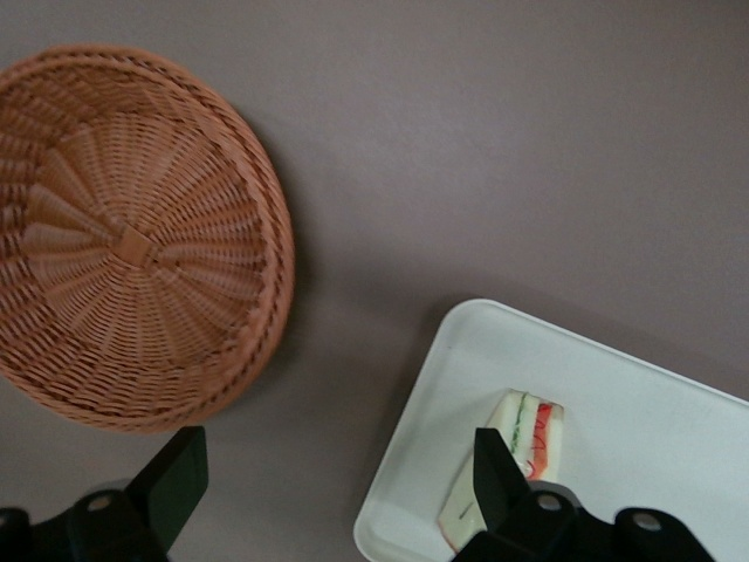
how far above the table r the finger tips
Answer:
0.220 meters.
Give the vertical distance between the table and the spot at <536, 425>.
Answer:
0.021 meters.
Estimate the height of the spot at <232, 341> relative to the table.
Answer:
0.016 meters.
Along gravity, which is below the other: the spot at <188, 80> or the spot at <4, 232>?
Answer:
The spot at <4, 232>.
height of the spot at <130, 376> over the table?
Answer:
0.019 meters.
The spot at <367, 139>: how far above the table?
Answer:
0.000 meters.
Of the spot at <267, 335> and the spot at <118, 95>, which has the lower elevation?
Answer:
The spot at <118, 95>.
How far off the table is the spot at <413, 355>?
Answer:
0.000 meters.
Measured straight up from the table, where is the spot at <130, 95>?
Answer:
0.030 meters.
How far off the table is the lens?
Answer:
0.370 meters.
